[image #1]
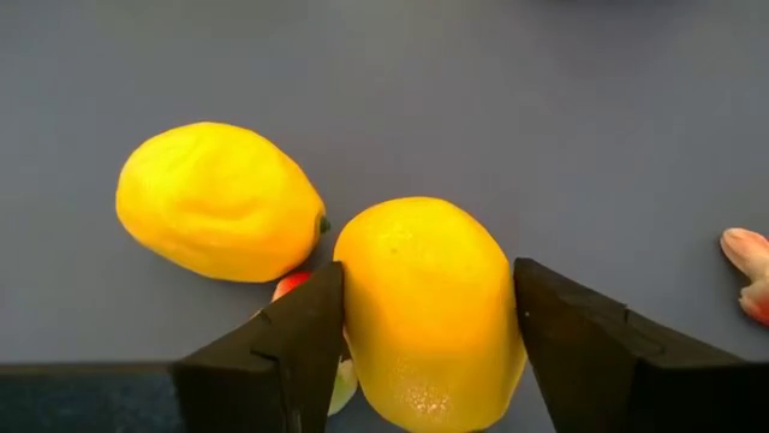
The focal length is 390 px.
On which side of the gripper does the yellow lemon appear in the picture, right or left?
left
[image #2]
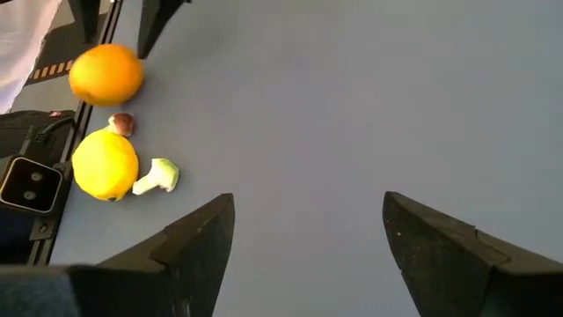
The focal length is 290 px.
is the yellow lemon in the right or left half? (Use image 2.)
left
